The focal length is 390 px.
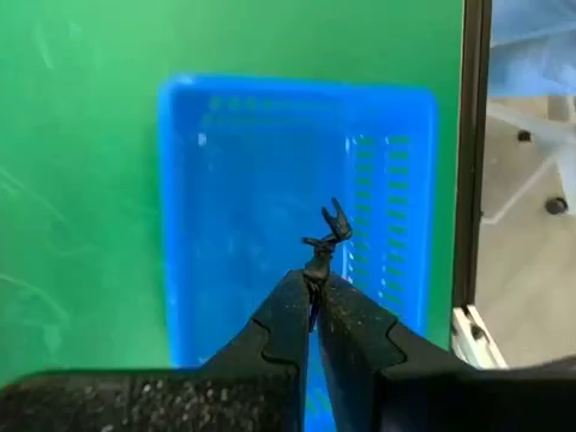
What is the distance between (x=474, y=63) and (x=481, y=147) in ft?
0.17

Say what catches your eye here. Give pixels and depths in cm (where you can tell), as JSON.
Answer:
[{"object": "blue tray", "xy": [249, 191], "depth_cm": 19.6}, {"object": "small black trinket", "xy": [341, 228]}]

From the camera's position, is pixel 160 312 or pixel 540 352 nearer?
pixel 160 312

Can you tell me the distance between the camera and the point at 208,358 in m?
0.20

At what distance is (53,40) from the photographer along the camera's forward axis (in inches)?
6.28

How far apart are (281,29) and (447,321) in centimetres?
20.8

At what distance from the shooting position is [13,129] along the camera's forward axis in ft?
0.52

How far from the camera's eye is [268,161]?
0.645 ft

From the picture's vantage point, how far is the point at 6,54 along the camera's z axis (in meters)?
0.15

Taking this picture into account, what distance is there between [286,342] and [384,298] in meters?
0.14

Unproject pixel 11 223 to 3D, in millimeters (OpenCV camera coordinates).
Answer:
(-121, 3, 165)

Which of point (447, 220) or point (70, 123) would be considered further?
point (447, 220)

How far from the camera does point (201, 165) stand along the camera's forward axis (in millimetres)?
186

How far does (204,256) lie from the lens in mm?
194

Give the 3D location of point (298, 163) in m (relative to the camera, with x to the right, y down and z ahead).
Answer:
(0.005, -0.027, 0.201)

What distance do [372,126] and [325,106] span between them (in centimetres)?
3.6

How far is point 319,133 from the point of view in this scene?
0.20 m

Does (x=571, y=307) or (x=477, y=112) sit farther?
(x=571, y=307)
